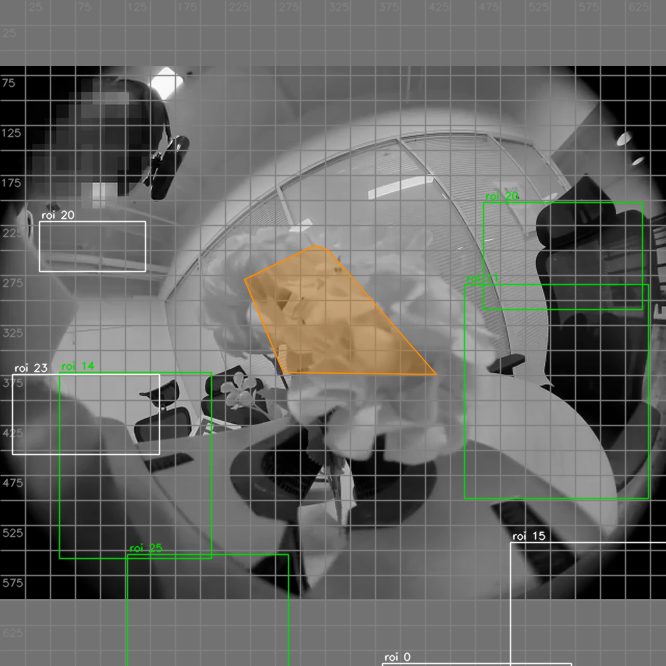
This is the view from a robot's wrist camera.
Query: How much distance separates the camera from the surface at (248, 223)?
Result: Estimated at 108.2 centimetres.
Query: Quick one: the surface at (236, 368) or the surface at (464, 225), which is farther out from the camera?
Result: The surface at (236, 368) is further away.
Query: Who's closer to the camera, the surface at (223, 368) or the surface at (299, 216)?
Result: The surface at (299, 216) is closer.
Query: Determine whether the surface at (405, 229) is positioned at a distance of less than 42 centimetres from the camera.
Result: no
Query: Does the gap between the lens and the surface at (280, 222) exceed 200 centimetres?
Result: no
